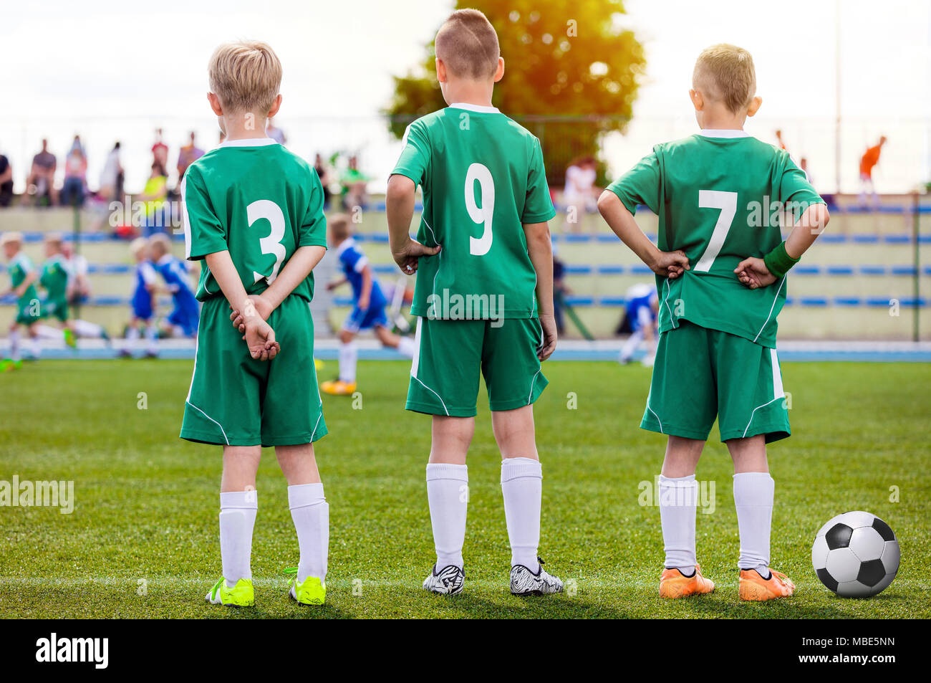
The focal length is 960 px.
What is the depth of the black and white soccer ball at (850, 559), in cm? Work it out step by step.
Edges: (811, 554), (900, 554)
Physical size ≈ 31.0 cm
Size in pixels = 900 - 811 = 89 px
Distance from the camera = focal length * physical size / size in pixels = 960 * 31.0 / 89 = 334.4 cm
